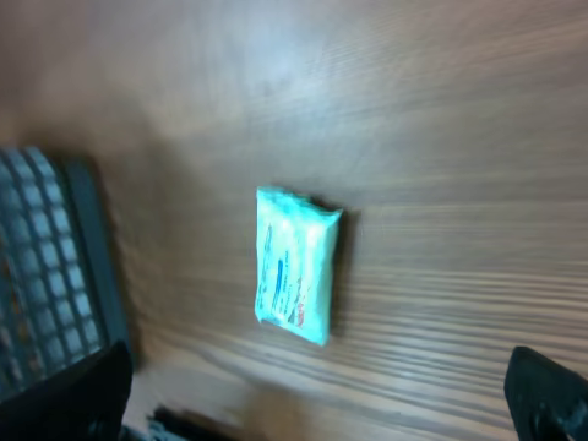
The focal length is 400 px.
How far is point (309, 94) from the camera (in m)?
0.309
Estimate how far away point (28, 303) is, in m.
0.436
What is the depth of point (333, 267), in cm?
32.5
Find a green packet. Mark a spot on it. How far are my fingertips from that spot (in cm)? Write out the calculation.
Where the fingertips would meet: at (317, 365), depth ≈ 9.5 cm
Green packet: at (295, 226), depth ≈ 31.2 cm
Forward = object depth − fingertip depth = 31.2 − 9.5 = 21.7 cm
Right of the fingertips ≈ -1.8 cm
Down from the fingertips ≈ -2.9 cm
Distance = √(forward² + right² + down²) = √(21.7² + (-1.8)² + (-2.9)²) = 22.0 cm
